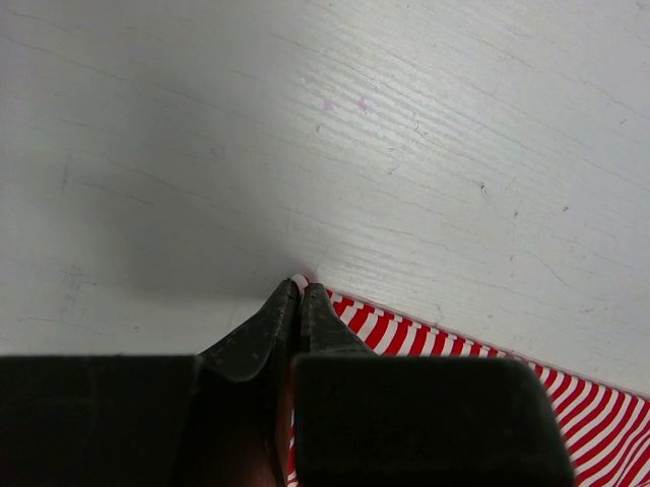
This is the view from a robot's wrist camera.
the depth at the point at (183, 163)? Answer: 12.6 cm
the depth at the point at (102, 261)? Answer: 13.6 cm
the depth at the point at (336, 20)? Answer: 11.3 cm
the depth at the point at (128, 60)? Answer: 11.1 cm
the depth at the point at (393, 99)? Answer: 12.5 cm
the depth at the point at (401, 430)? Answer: 3.1 cm
